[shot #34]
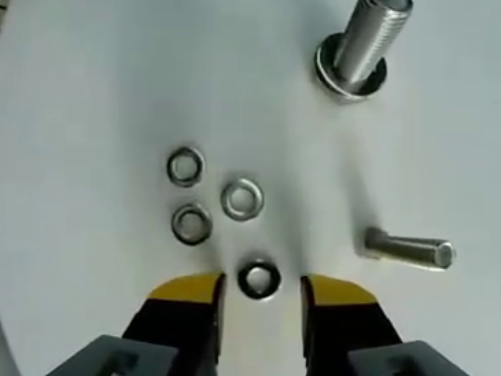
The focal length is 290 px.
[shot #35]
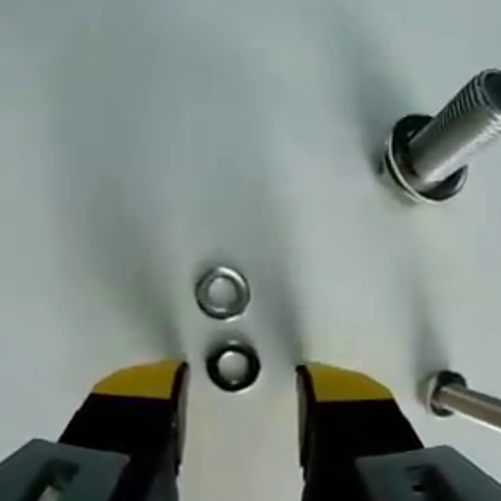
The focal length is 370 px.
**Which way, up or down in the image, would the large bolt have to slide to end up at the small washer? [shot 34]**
down

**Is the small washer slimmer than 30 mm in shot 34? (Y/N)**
Y

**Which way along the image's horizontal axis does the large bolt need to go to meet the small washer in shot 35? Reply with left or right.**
left

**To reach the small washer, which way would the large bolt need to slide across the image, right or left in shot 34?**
left

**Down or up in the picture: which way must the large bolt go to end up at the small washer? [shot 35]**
down

